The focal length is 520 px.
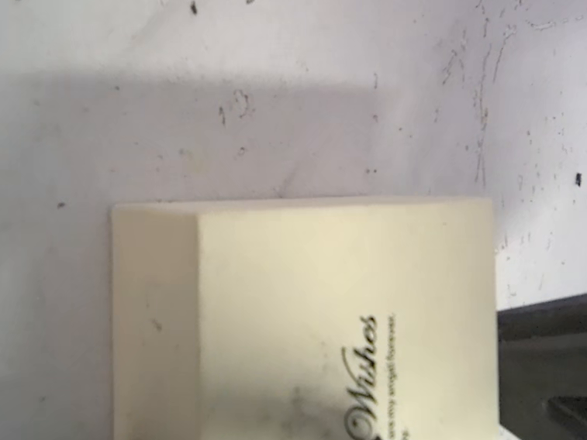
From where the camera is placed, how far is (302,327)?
8.8cm

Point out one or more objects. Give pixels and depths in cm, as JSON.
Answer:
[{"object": "box", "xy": [332, 321], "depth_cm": 9.2}]

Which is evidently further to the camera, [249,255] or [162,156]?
[162,156]

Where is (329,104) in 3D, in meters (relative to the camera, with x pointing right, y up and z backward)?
(0.009, 0.029, -0.137)

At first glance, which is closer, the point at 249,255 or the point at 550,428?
the point at 249,255

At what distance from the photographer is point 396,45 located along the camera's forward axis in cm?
15.4

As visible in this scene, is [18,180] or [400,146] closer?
[18,180]

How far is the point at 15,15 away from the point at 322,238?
2.56 inches

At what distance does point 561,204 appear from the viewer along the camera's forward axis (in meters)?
0.23

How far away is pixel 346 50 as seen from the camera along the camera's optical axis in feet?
0.46

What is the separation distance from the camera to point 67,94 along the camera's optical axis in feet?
0.31

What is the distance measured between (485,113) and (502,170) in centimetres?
2.2

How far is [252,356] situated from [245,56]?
66 millimetres

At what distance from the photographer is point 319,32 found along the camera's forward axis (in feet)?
0.44

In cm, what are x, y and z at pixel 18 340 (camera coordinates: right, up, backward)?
(-5.0, -2.0, -9.3)

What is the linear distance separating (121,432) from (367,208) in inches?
2.43

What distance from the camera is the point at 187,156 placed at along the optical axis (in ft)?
0.36

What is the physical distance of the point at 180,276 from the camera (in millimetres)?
80
